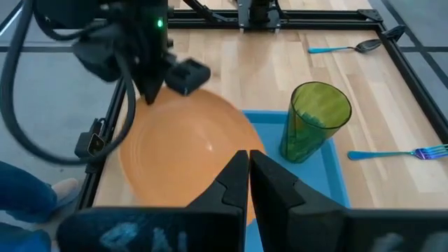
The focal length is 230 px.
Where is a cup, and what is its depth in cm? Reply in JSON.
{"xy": [319, 110], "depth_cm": 39.8}
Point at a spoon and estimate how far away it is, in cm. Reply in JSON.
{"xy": [369, 45], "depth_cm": 63.9}
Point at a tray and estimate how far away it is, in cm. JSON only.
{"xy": [318, 171], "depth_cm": 45.1}
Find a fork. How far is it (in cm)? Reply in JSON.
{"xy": [432, 152], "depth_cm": 46.8}
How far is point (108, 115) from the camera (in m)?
0.520
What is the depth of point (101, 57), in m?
0.224
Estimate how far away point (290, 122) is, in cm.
38.1
